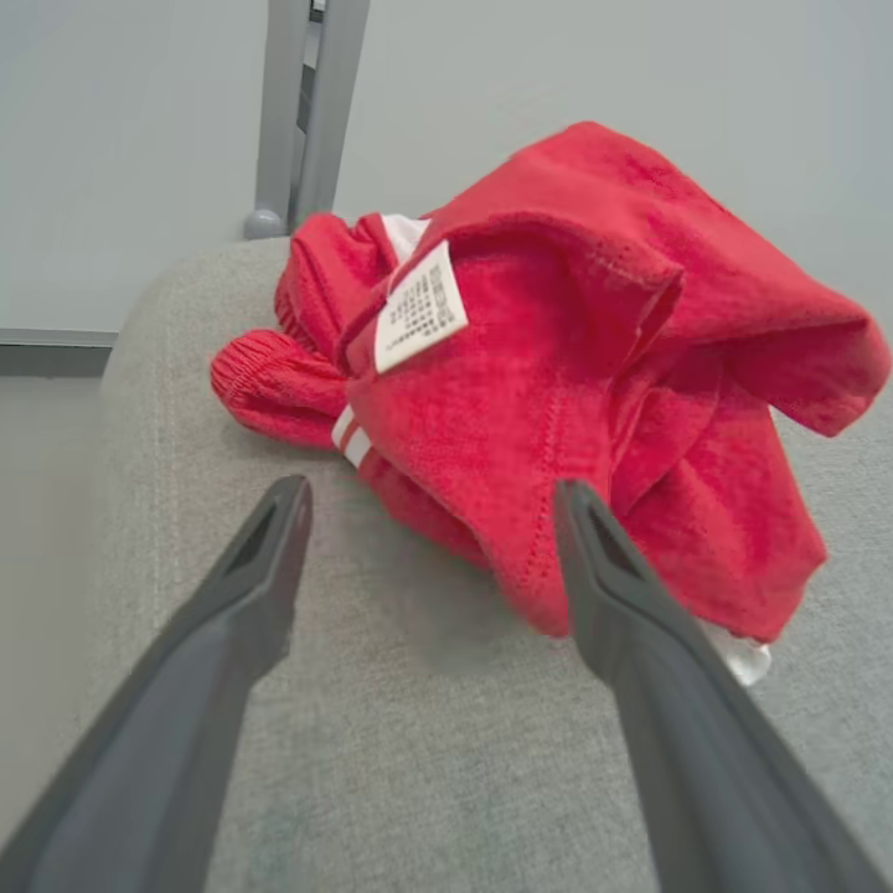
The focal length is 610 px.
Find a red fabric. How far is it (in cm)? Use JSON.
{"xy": [654, 326], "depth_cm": 14.4}
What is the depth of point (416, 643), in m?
0.191
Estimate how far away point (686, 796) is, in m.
0.061
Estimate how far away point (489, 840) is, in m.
0.156
